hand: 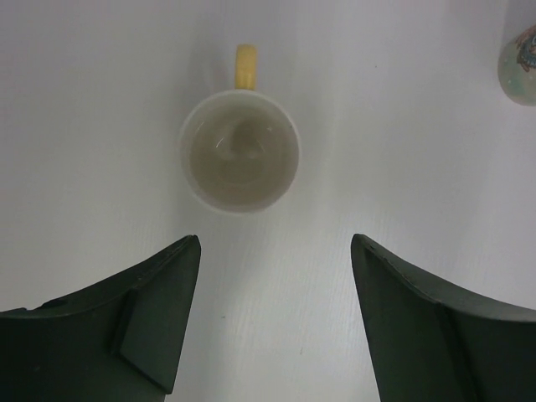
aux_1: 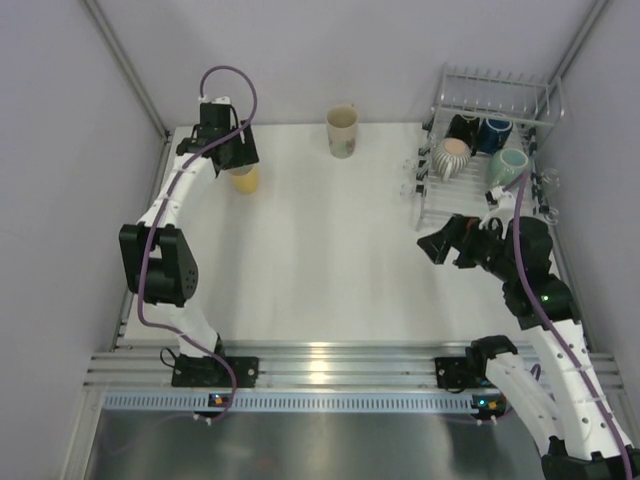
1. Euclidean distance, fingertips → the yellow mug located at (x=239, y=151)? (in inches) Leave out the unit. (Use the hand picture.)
6.8
